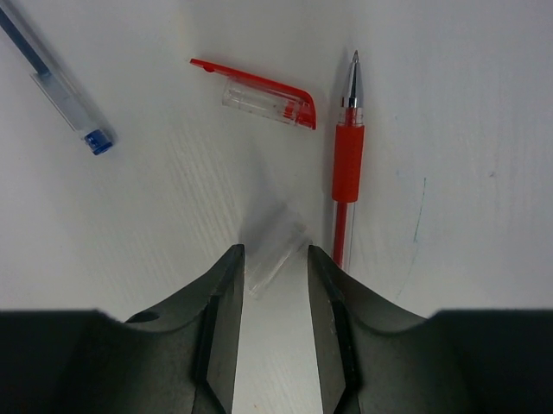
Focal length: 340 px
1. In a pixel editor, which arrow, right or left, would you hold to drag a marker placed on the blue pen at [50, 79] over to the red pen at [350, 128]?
right
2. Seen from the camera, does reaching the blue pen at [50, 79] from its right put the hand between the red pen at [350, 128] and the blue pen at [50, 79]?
yes
